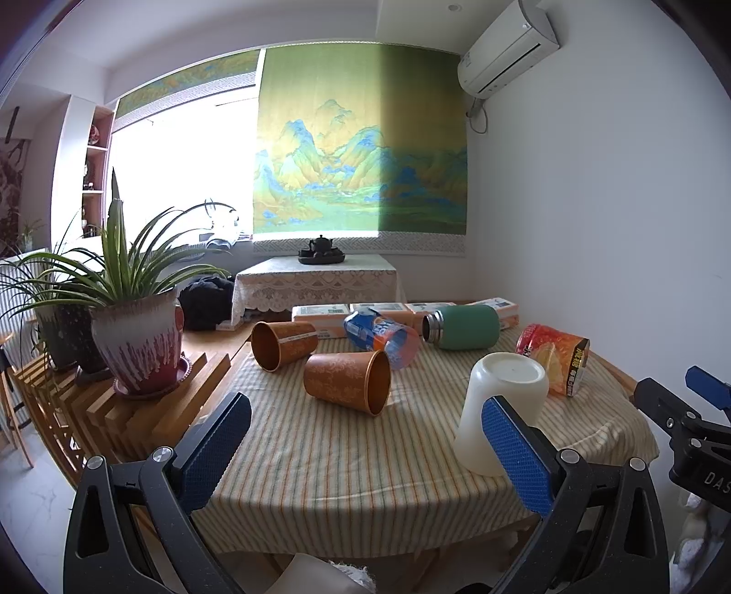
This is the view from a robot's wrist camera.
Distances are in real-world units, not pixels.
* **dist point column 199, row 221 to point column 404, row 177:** 6.3 feet
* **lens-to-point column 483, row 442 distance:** 0.7 feet
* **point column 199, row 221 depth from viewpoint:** 7.4 feet
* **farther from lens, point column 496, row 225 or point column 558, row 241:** point column 496, row 225
